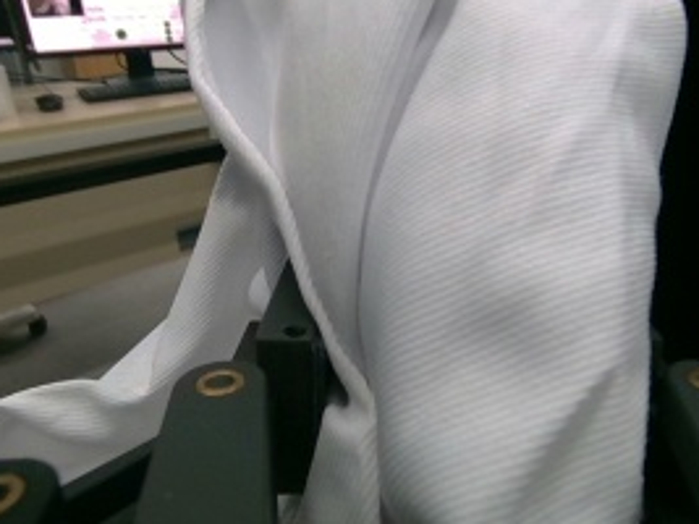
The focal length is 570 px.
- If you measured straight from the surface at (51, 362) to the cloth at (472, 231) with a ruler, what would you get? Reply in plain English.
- It comes to 1898 mm.
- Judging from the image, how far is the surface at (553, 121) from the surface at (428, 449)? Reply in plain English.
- About 44 mm apart.
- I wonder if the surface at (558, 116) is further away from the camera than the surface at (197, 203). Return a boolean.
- False
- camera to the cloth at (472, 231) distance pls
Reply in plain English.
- It's roughly 71 mm from the lens.
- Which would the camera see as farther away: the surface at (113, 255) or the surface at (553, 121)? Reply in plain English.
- The surface at (113, 255).
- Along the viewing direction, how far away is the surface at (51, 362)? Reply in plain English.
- About 1715 mm.
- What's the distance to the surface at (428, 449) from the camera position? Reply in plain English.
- About 68 mm from the camera.
